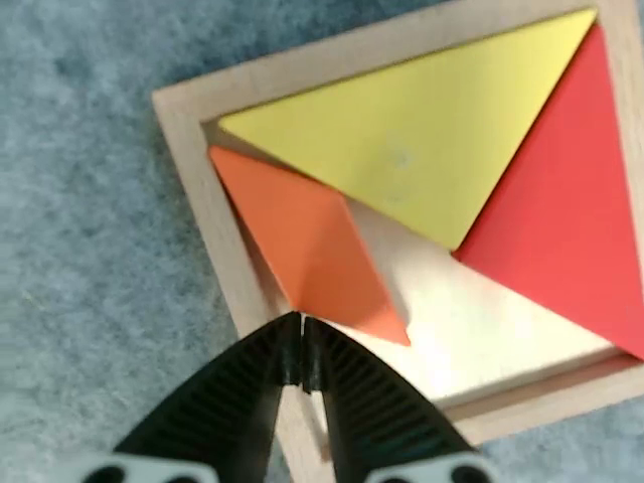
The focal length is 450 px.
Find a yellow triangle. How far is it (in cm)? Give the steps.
Pixel: (423, 151)
Edges: (404, 62), (459, 244)
Size in the image = sqrt((459 - 404)^2 + (244 - 62)^2) = 190 px
Physical size: about 4.7 cm
Distance from the camera = focal length * physical size / size in the image = 450 * 4.7 / 190 = 11.1 cm
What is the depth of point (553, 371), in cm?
13.7
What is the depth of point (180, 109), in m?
0.108
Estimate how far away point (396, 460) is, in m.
0.078
